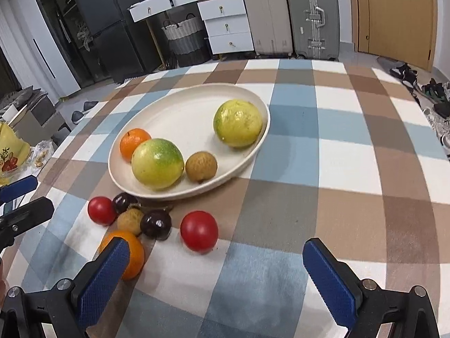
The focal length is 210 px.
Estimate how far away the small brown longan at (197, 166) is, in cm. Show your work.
True span ≈ 3.5 cm
Endpoints: (185, 171), (216, 161)
Apparent span = √((216 − 185)² + (171 − 161)²) = 33 px
Distance = focal length × true span / apparent span = 210 × 3.5 / 33 = 22.3 cm
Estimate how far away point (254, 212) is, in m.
0.201
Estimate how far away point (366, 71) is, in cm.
32.1
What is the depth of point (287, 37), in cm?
137.6
